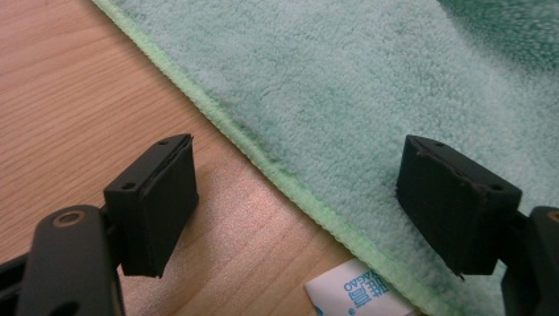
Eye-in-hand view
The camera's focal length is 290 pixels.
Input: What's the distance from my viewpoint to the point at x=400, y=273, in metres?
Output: Looks like 0.084 m.
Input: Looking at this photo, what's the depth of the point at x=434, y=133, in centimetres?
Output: Maybe 10.7 cm.
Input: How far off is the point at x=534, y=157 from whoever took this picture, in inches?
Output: Roughly 4.1 in from the viewpoint.
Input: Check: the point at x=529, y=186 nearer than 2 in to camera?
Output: No.
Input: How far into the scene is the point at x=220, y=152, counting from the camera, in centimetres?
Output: Looks like 10.9 cm.
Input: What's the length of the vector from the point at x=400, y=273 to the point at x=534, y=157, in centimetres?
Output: It comes to 7.0 cm.
